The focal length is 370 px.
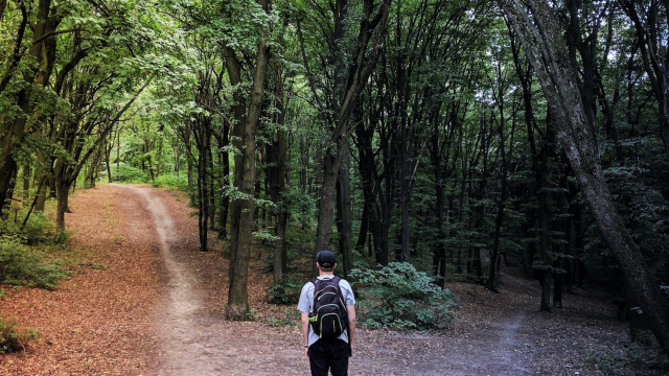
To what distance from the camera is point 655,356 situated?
6551mm

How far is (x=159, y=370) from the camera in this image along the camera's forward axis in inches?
233

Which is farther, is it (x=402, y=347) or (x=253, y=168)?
(x=253, y=168)

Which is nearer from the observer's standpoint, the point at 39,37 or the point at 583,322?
the point at 39,37

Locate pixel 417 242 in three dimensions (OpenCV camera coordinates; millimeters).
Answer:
(5692, 3759, 25000)

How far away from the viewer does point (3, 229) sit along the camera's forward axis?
11.7 m

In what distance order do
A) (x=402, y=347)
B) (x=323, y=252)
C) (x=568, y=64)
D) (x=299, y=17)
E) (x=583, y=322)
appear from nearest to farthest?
1. (x=323, y=252)
2. (x=568, y=64)
3. (x=402, y=347)
4. (x=299, y=17)
5. (x=583, y=322)

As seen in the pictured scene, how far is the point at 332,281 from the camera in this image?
3.49 meters

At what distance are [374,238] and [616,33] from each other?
14.1m

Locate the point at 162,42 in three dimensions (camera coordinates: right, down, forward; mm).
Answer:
(-3712, -3148, 7879)

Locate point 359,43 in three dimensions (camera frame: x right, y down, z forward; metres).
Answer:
(0.68, -4.02, 10.13)

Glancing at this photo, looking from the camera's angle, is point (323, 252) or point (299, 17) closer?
point (323, 252)

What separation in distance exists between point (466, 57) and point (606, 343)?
12.0 m

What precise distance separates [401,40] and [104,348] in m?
13.5

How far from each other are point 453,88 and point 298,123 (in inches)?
358

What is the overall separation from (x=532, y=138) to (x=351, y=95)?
1142 centimetres

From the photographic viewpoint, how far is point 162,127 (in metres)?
21.6

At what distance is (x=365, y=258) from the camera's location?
67.9ft

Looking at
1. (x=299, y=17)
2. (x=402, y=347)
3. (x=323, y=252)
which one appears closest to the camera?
(x=323, y=252)

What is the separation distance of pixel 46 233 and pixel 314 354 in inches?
640

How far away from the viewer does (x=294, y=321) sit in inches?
392

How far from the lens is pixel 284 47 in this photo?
11.9 meters

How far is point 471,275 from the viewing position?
21.2m
